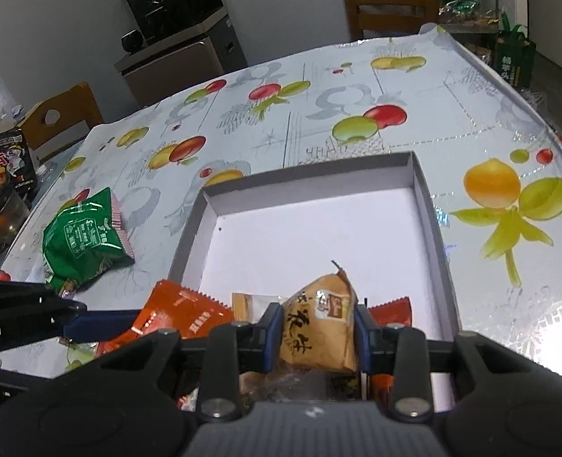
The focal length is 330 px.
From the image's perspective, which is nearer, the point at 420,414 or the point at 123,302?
the point at 420,414

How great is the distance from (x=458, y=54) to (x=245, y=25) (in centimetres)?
119.7

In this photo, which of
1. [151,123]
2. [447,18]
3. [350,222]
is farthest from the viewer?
[447,18]

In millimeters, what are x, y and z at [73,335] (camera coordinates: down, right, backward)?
(57, -114, -147)

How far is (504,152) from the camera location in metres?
0.256

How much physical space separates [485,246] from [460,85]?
25.6cm

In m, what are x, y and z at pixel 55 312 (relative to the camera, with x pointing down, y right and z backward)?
(0.044, -0.123, -0.143)

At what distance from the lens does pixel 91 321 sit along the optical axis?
15.4 centimetres

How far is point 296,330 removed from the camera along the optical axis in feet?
0.441

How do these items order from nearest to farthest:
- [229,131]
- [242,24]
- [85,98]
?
1. [229,131]
2. [85,98]
3. [242,24]

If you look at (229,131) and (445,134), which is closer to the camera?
(445,134)

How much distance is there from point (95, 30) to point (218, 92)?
4.296 ft

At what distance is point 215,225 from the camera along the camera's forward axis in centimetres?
31.8

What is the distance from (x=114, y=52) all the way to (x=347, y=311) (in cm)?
178.1

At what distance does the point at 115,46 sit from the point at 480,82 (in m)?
1.665

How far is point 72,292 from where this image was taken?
340 mm

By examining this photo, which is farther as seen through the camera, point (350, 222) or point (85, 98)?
point (85, 98)

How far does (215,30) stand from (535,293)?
1.324m

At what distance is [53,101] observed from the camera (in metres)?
0.736

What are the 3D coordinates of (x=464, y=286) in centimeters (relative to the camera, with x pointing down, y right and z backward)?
(4.1, 12.6, -20.0)

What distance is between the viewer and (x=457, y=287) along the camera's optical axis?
201 millimetres

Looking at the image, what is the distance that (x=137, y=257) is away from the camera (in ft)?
1.120

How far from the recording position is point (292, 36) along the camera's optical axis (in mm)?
1334
